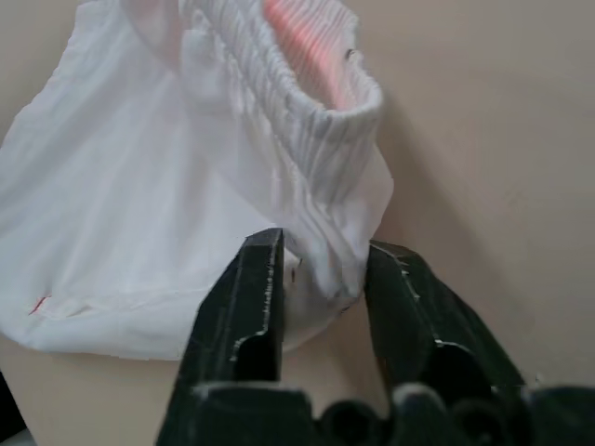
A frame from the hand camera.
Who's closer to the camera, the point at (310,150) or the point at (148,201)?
the point at (310,150)
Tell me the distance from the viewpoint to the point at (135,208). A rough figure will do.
7 inches
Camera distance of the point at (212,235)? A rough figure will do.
6 inches
